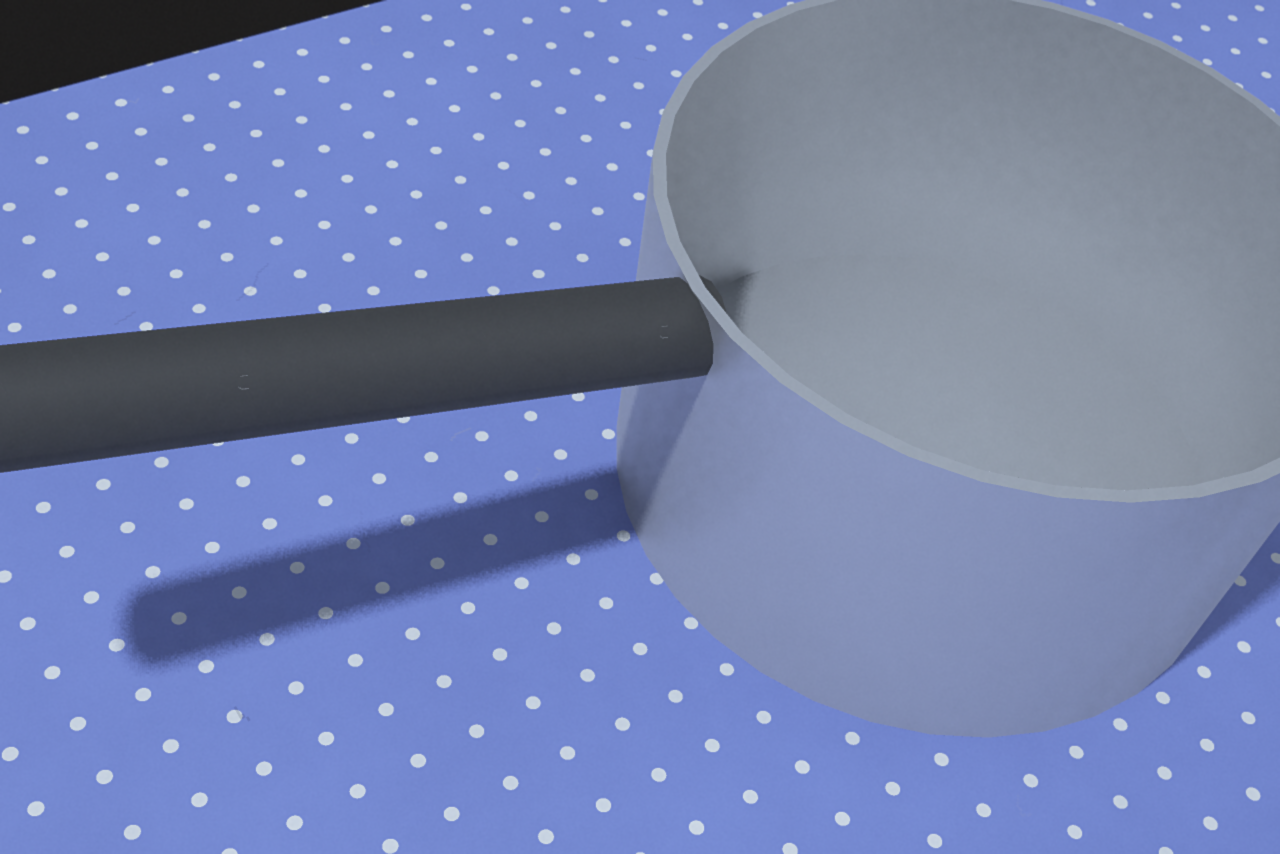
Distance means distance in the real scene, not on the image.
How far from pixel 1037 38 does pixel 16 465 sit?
0.930 ft

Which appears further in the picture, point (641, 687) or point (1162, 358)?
point (1162, 358)

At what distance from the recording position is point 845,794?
0.375 meters

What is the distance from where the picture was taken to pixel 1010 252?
0.481 meters

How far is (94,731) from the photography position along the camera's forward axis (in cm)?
36.2

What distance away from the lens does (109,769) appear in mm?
356

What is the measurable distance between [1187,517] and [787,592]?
0.089 meters

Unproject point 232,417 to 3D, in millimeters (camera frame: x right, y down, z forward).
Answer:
(-72, -2, 290)

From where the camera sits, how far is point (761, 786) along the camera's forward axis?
14.70 inches

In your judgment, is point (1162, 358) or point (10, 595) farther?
point (1162, 358)

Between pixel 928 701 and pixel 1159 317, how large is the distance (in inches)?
5.78

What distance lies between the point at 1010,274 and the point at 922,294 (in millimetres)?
28

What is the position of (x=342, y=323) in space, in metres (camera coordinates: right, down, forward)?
(-0.055, -0.019, 0.302)

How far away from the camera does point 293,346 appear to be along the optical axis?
0.295 metres

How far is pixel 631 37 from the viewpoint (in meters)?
0.552

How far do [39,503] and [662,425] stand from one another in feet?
0.509

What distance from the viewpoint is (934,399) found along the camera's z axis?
0.454 metres

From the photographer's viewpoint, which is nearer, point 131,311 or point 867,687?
point 867,687

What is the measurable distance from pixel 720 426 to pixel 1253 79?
331 millimetres

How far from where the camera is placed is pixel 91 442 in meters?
0.279

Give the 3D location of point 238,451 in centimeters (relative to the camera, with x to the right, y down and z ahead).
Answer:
(-10.3, 0.6, 41.7)
